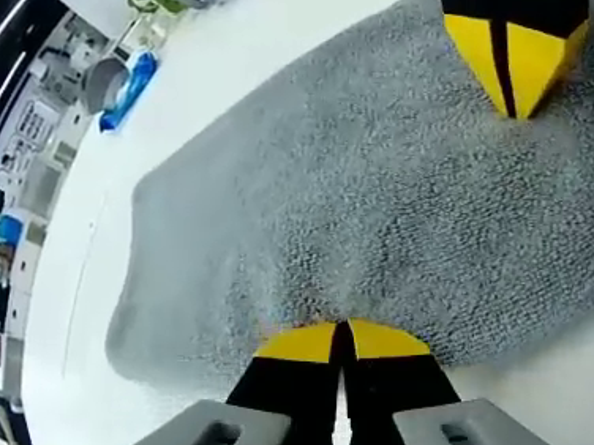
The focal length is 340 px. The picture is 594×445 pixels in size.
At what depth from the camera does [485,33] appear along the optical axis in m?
0.082

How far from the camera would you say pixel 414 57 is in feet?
0.451

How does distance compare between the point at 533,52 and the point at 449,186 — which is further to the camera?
the point at 449,186

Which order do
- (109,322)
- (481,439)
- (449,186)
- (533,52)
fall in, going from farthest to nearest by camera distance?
(109,322), (449,186), (533,52), (481,439)

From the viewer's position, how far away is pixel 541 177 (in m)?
0.093

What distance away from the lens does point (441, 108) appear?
0.125m

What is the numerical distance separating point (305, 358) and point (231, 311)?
0.294 ft

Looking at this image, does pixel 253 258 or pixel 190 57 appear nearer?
pixel 253 258

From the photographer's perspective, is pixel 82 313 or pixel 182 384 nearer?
pixel 182 384

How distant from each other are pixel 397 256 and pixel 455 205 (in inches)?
1.14

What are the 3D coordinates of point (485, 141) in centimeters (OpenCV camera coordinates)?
(7.2, -3.0, 11.0)

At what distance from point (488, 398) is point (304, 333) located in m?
0.065

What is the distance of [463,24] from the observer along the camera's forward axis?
0.286 ft

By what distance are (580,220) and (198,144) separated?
25.1 cm

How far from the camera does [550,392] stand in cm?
7.4

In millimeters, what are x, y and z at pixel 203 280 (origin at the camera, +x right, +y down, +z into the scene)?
(-56, 35, 191)

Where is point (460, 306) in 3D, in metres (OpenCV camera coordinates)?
(0.053, 0.030, 0.100)

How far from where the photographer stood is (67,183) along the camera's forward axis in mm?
782

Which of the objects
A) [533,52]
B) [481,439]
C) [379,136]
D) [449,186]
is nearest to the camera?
[481,439]

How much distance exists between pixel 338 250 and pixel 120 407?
0.255m

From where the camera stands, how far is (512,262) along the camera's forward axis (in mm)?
93

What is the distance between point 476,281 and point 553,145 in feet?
0.189

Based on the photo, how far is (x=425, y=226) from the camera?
118 mm
